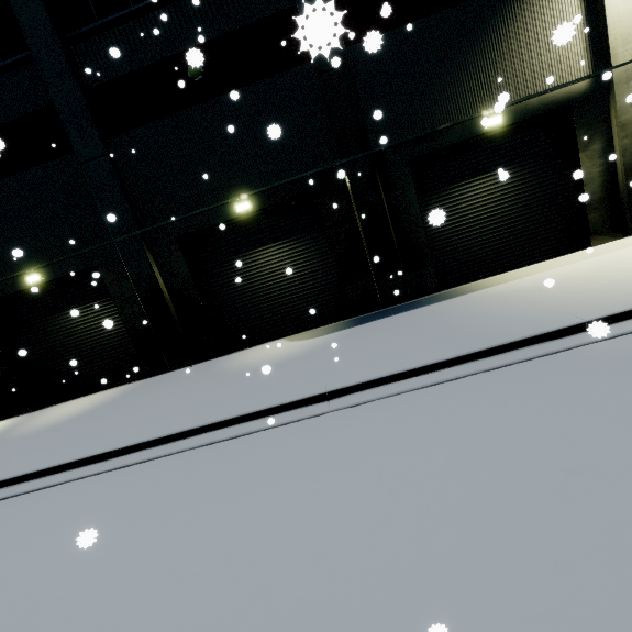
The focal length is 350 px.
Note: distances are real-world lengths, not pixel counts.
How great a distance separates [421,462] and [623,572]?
7.04 feet

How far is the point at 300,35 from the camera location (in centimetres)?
132

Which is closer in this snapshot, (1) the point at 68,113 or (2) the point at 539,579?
(2) the point at 539,579

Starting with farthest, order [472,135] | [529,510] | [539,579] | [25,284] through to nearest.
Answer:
[25,284], [472,135], [529,510], [539,579]

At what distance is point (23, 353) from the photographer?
5.21 m

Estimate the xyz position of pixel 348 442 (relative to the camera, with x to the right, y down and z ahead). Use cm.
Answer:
(53, 202, 558)

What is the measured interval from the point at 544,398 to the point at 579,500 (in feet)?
6.34

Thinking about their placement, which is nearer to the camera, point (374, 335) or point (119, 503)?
point (119, 503)

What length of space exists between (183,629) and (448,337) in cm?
652

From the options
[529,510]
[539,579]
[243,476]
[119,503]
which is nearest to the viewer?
[539,579]

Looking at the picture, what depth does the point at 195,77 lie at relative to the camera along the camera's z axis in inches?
421

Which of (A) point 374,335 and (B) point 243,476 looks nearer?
(B) point 243,476

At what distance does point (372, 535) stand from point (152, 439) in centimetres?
551

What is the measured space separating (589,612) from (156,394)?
10599 millimetres

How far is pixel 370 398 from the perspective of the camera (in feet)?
21.6

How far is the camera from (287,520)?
4364 mm

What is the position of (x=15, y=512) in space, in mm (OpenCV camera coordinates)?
(-5774, 3798, 6818)

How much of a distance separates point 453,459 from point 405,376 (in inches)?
97.2

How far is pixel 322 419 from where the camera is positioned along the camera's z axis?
6530 mm

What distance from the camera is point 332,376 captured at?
7668 millimetres

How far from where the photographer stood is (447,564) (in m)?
3.21

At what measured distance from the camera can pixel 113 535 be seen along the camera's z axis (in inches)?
204

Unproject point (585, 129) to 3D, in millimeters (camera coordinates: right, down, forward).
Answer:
(8135, -5627, 10558)
